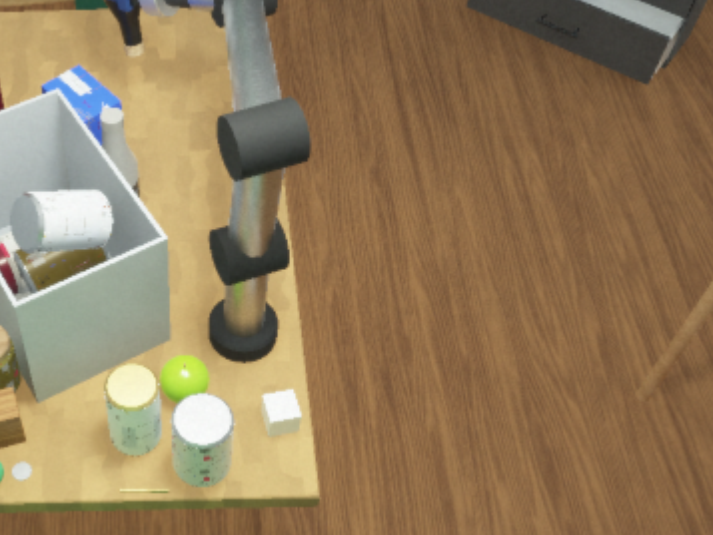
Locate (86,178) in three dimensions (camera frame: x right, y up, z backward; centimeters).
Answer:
(-36.8, 12.4, -137.6)

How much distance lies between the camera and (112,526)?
1.912 m

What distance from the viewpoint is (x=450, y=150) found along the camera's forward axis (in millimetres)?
2633

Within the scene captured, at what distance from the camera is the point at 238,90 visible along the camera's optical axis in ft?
3.702

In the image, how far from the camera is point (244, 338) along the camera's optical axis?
134.7 centimetres

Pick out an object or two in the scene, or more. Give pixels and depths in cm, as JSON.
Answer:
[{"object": "can", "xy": [132, 408], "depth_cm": 116.5}]

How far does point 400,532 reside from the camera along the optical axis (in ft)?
6.546

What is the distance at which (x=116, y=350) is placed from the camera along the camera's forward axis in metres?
1.307

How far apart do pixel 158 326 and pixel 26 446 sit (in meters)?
0.231

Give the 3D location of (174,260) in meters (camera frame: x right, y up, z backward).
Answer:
(-0.259, 0.010, -1.454)

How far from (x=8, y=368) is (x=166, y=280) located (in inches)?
9.03

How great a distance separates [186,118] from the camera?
1.629 m

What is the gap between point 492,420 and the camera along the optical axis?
2175mm
